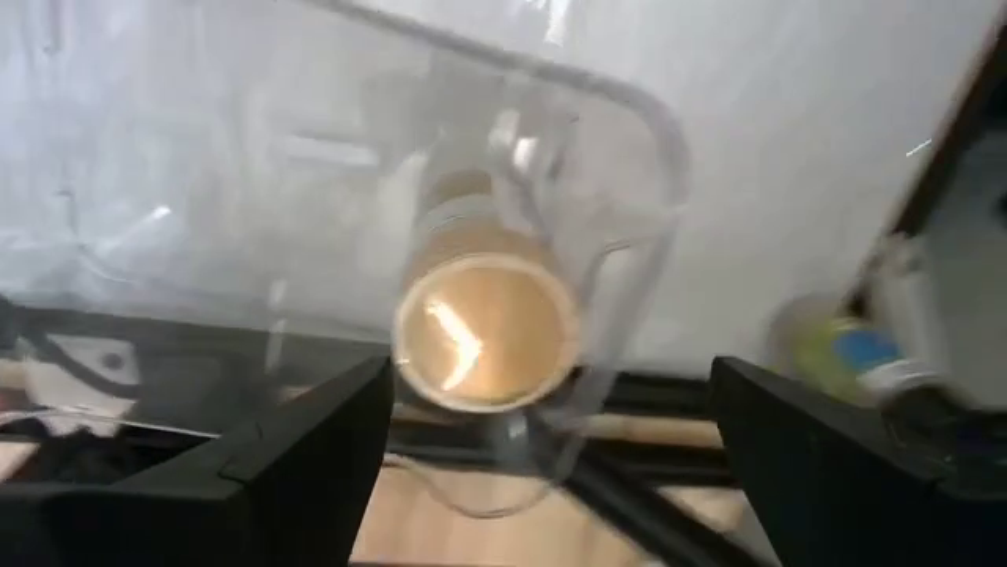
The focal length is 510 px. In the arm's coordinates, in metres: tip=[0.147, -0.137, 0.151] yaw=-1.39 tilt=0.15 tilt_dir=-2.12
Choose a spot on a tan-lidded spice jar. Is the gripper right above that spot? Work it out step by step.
Tan-lidded spice jar: pixel (483, 322)
Where the gripper would land: (523, 279)
Gap right in the picture ~ -0.012 m
Gap up in the picture ~ -0.015 m
Picture right, in the arm's axes = (cos(yaw), sin(yaw)) = (cos(-1.39), sin(-1.39)) = (0.180, -0.984)
Picture up, in the arm's axes = (-sin(yaw), cos(yaw)) = (0.984, 0.180)
Move = gap right * picture right + gap up * picture up = -0.012 * (0.180, -0.984) + (-0.015) * (0.984, 0.180) = (-0.017, 0.009) m
Target = tip + move = (0.147, -0.137) + (-0.017, 0.009) = (0.130, -0.128) m
Length of the move = sqrt((-0.017)**2 + 0.009**2) = 0.019 m
Lined up (within 0.02 m)? 0.019 < 0.02, so yes
